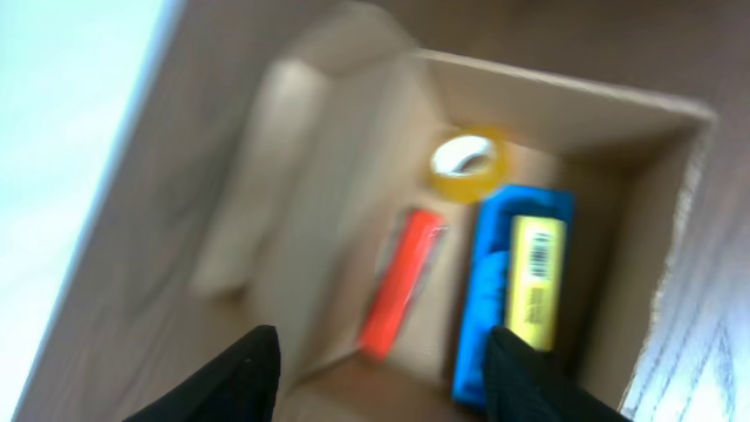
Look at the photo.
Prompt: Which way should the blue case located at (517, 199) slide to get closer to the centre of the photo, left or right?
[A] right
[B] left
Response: [B]

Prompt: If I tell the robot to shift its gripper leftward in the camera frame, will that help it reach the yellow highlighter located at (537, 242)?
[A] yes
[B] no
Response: [B]

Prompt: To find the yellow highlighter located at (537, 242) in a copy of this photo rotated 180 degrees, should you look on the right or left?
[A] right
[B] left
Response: [B]

